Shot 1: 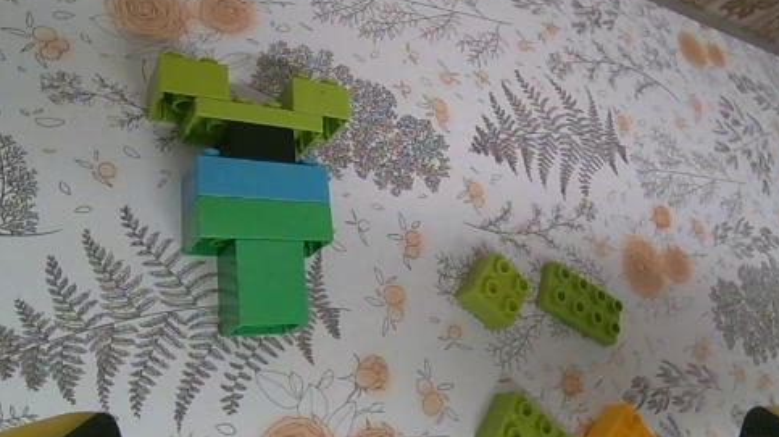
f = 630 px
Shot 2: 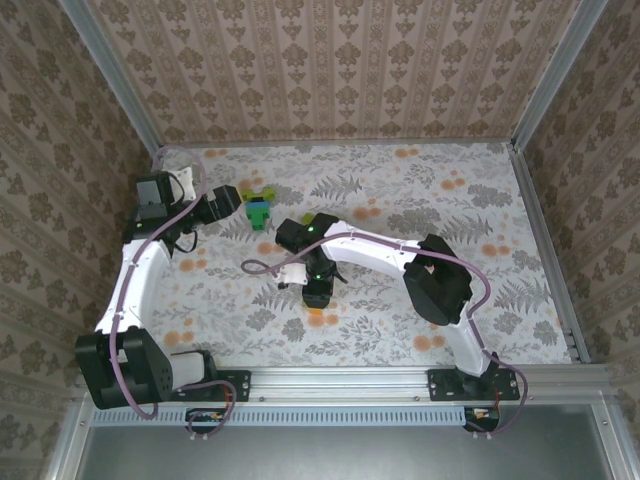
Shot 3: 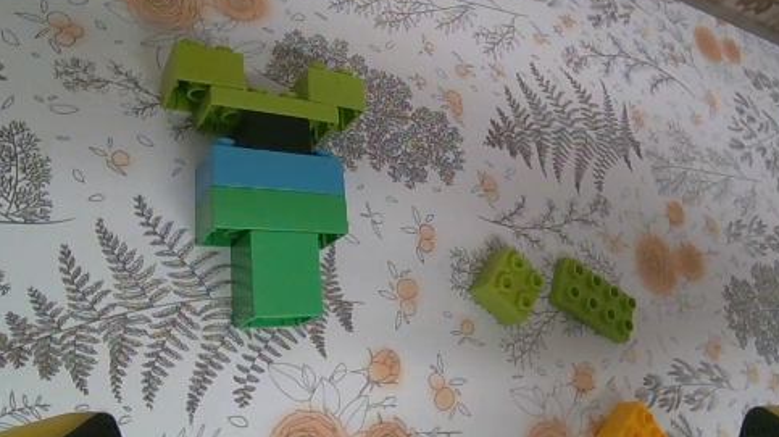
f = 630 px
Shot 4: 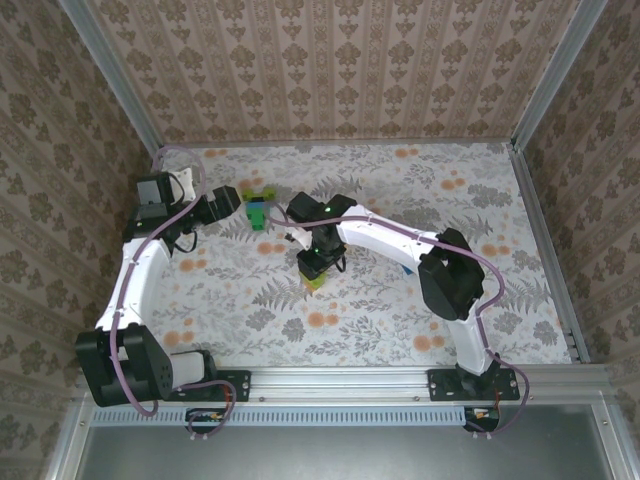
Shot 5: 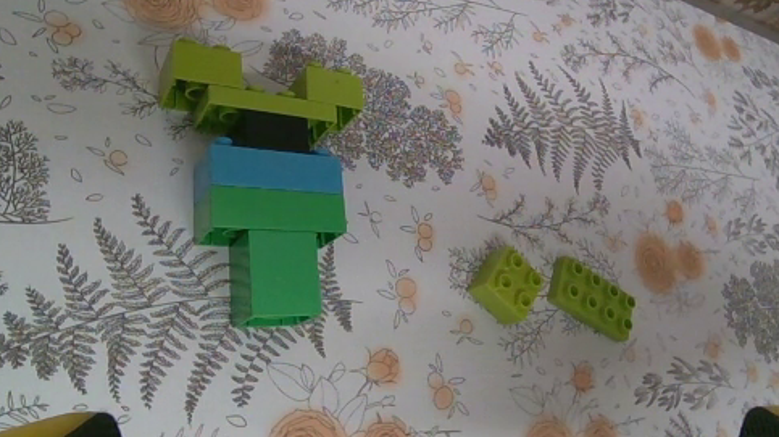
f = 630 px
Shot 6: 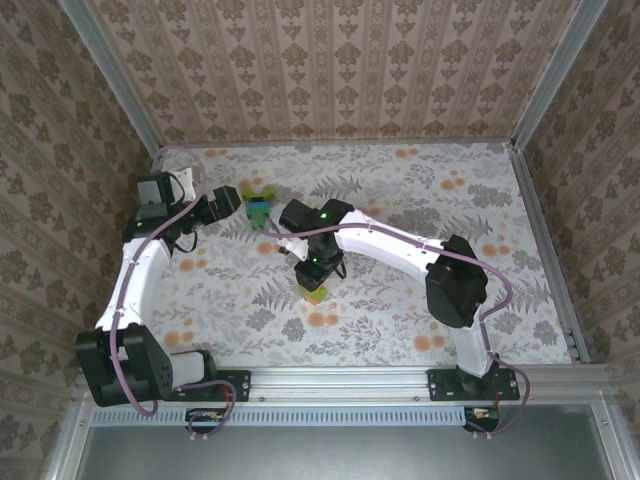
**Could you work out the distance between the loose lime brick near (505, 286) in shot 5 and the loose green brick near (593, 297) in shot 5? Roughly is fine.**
Looks like 74 mm.

